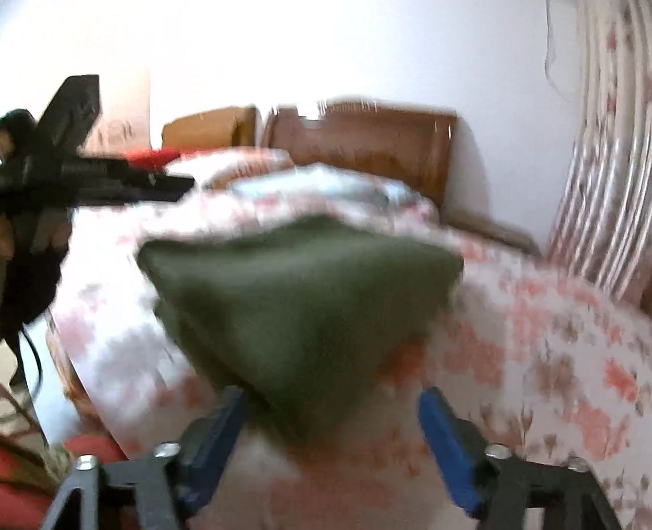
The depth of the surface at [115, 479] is 4.9 centimeters.
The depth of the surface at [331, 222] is 32.1 centimeters.
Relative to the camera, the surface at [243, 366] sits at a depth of 14.4 centimeters.
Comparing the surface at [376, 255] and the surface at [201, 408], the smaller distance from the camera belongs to the surface at [201, 408].
